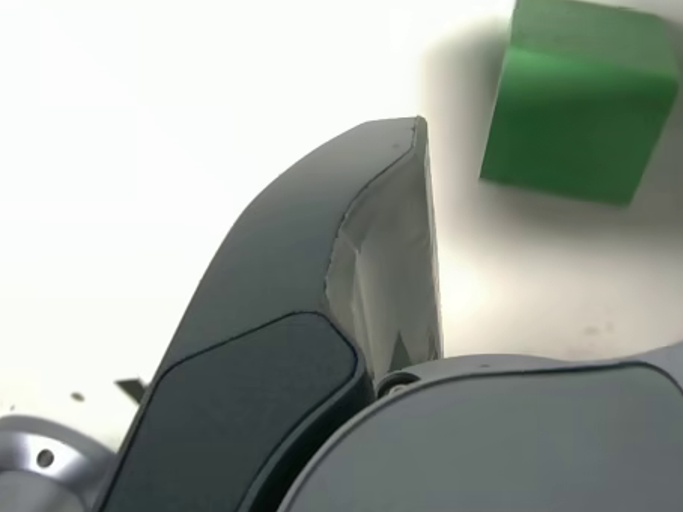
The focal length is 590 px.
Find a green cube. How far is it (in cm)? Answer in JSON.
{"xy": [591, 80], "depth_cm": 13.4}
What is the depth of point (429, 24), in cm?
17.6
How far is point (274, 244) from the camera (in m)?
0.086
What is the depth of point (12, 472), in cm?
37.9
